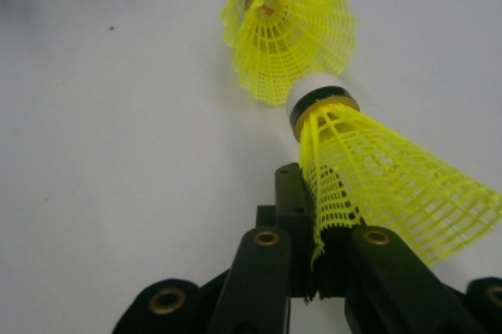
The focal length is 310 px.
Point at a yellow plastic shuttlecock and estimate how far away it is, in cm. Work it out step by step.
Position in the image: (290, 39)
Edges: (232, 52), (350, 52)
Apparent span = 350 − 232 = 118 px
Actual span ≈ 6.8 cm
Depth = focal length × actual span / apparent span = 310 × 6.8 / 118 = 17.9 cm
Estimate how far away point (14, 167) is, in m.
0.15
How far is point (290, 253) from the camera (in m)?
0.07
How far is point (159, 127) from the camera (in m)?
0.17
